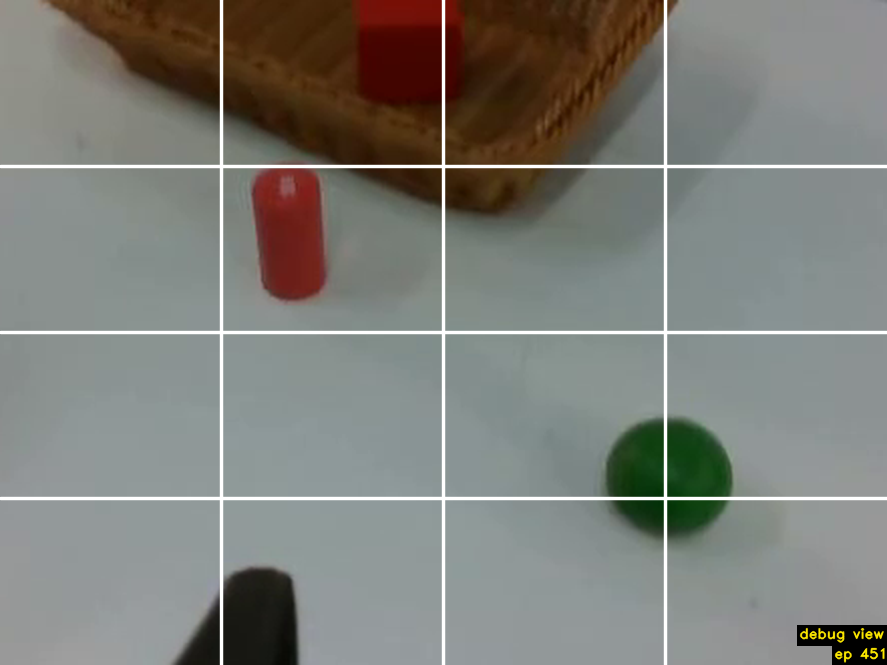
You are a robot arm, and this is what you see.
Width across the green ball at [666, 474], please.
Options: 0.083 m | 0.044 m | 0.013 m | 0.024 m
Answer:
0.044 m
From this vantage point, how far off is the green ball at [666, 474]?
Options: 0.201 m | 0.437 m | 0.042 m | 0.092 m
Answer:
0.437 m
